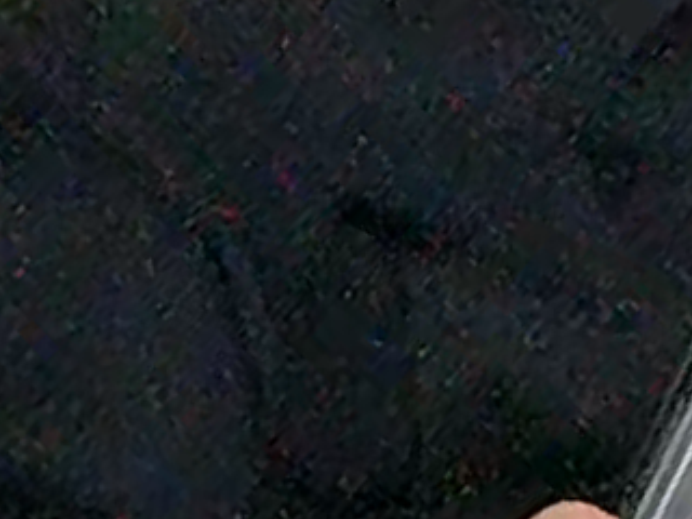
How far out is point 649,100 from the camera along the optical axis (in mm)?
409

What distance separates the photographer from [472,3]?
437mm

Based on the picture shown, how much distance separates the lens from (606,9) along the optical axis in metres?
0.431

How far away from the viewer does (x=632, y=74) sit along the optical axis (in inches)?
16.31

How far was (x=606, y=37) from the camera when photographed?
424mm

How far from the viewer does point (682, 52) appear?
0.416 meters
